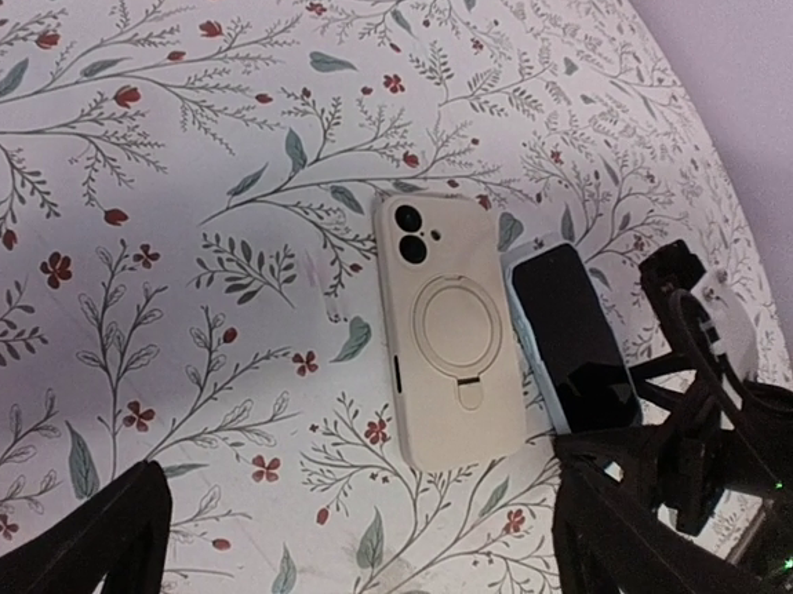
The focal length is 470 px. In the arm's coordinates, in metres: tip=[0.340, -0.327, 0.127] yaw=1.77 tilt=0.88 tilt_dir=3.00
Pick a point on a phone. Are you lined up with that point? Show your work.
Phone: pixel (447, 312)
Where the gripper would land, going straight down: (261, 460)
Offset right in the picture ≈ 0.093 m
Offset up in the picture ≈ 0.076 m
Picture right, in the arm's axes = (cos(yaw), sin(yaw)) = (cos(1.77), sin(1.77)) = (-0.198, 0.980)
Picture up, in the arm's axes = (-sin(yaw), cos(yaw)) = (-0.980, -0.198)
Move = offset right × picture right + offset up × picture up = 0.093 × (-0.198, 0.980) + 0.076 × (-0.980, -0.198) = (-0.093, 0.076) m
Goal = tip + move = (0.340, -0.327) + (-0.093, 0.076) = (0.247, -0.251) m
Length of the move = √((-0.093)² + 0.076²) = 0.120 m
Lined up (within 0.02 m)? 0.120 ≥ 0.02, so no
